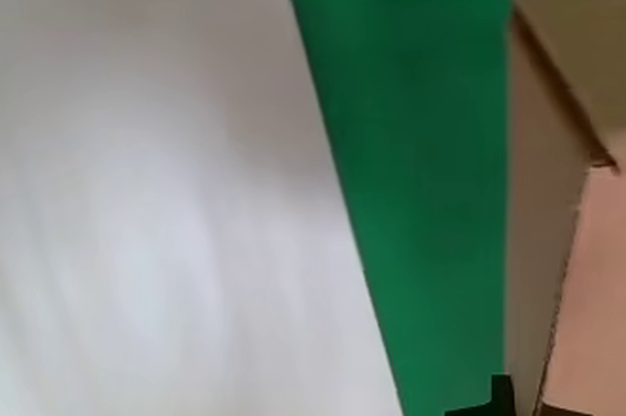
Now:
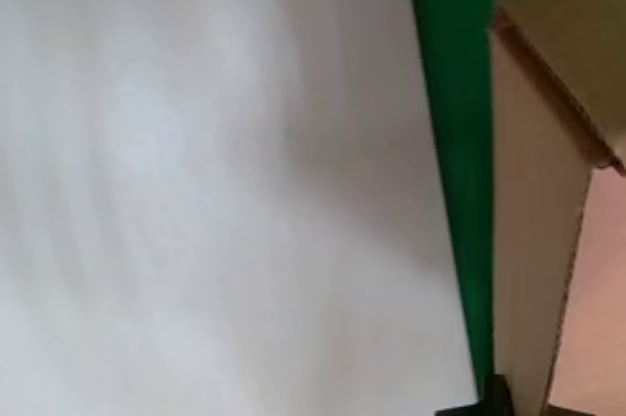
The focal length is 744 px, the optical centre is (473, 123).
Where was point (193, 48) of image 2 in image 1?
[140, 27]
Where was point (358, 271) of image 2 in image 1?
[271, 197]
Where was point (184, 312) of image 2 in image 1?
[137, 240]
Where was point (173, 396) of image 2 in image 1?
[129, 315]
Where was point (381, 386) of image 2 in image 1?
[297, 298]
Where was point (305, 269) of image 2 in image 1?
[230, 197]
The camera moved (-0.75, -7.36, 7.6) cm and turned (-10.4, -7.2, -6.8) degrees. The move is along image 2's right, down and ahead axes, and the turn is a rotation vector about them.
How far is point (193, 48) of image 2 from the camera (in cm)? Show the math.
Match in image 1: (140, 27)
Lens distortion: small
With the camera's turn undone = (140, 27) rotated by (10.4, 7.2, 6.8) degrees = (256, -141)
Parallax in y = -141 - 48 = -189 px
Pixels from centre = -141 - 123 = -264 px
Depth = (focal length × move down - pixels from centre × move ahead) / parallax = (744 × (-7.36) - (-264) × 7.6) / (-189) = (-5475.84 - (-2006.4)) / (-189) = -3469.44 / (-189) = 18.4 cm
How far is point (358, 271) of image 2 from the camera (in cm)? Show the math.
Match in image 1: (271, 197)
Lens distortion: small
With the camera's turn undone = (271, 197) rotated by (10.4, 7.2, 6.8) degrees = (369, 43)
Parallax in y = 43 - 271 = -228 px
Pixels from centre = 43 - 123 = -80 px
Depth = (focal length × move down - pixels from centre × move ahead) / parallax = (744 × (-7.36) - (-80) × 7.6) / (-228) = (-5475.84 - (-608)) / (-228) = -4867.84 / (-228) = 21.4 cm
